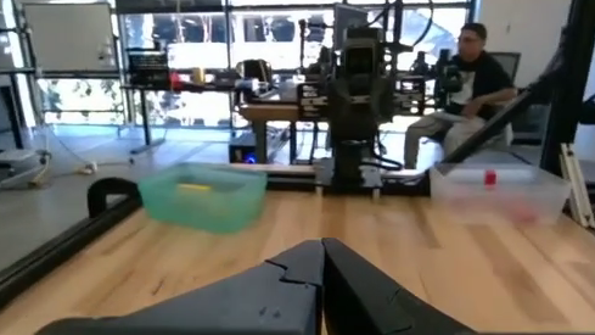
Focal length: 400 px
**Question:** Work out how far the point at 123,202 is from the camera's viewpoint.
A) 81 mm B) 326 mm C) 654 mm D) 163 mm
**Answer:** C)

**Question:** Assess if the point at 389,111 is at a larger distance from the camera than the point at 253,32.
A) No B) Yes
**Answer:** A)

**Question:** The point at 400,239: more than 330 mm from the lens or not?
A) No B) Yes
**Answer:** B)

